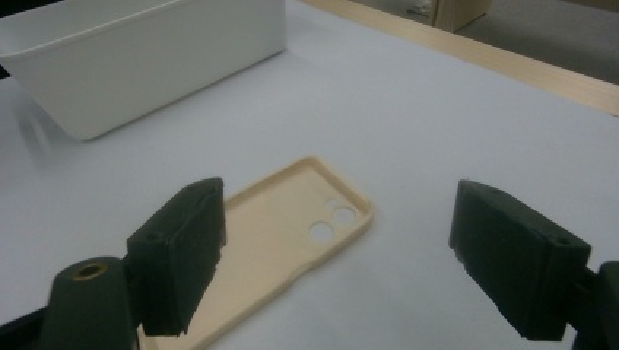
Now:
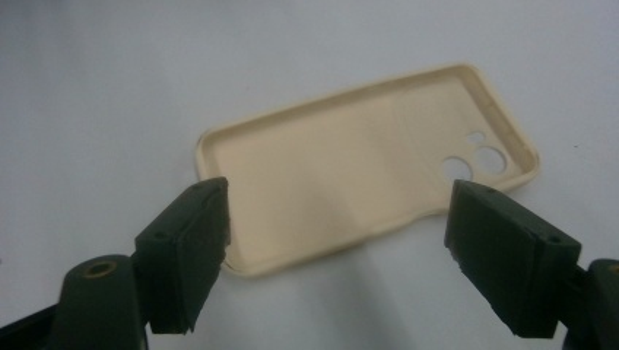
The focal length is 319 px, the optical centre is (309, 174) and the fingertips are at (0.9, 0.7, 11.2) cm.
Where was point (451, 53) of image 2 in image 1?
[303, 151]
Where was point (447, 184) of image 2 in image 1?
[316, 242]
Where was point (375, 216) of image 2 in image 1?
[266, 283]
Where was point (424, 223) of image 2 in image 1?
[305, 278]
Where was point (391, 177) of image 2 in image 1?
[273, 250]
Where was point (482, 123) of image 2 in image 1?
[333, 192]
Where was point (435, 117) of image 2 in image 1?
[299, 198]
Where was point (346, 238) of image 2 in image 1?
[249, 303]
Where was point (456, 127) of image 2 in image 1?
[315, 200]
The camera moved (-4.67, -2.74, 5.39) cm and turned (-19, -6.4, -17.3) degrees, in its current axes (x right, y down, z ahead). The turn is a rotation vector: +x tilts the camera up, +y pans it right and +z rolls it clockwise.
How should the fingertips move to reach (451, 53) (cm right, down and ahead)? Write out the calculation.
In image 1: (303, 151)
Lens distortion: small
With the camera's turn undone = (303, 151) rotated by (19, 6.4, 17.3) degrees = (364, 44)
Shift in x = 364 - 451 = -87 px
Pixels from centre = 364 - 309 = 55 px
Depth = (focal length * move right - pixels from centre * move ahead) / shift = (319 * (-4.67) - 55 * 5.39) / (-87) = (-1489.73 - 296.45) / (-87) = -1786.18 / (-87) = 20.5 cm
Right of the camera ~ 9.3 cm
Down from the camera ~ -7.9 cm
From the fingertips = (right, down, depth) - fingertips = (9.3, -7.9, 20.5) - (0.9, 0.7, 11.2) = (8.4, -8.6, 9.3) cm
Between the fingers? no
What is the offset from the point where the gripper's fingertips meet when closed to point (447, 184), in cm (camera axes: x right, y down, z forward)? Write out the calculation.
In image 1: (316, 242)
Lens distortion: small
With the camera's turn undone = (316, 242) rotated by (19, 6.4, 17.3) degrees = (347, 141)
Shift in x = 347 - 447 = -100 px
Pixels from centre = 347 - 309 = 38 px
Depth = (focal length * move right - pixels from centre * move ahead) / shift = (319 * (-4.67) - 38 * 5.39) / (-100) = (-1489.73 - 204.82) / (-100) = -1694.55 / (-100) = 16.9 cm
Right of the camera = (x - centre x) * depth / focal length = (447 - 309) * 16.9 / 319 = 7.3 cm
Down from the camera = (y - centre y) * depth / focal length = (184 - 174) * 16.9 / 319 = 0.5 cm
From the fingertips = (right, down, depth) - fingertips = (7.3, 0.5, 16.9) - (0.9, 0.7, 11.2) = (6.4, -0.2, 5.7) cm
Between the fingers? no
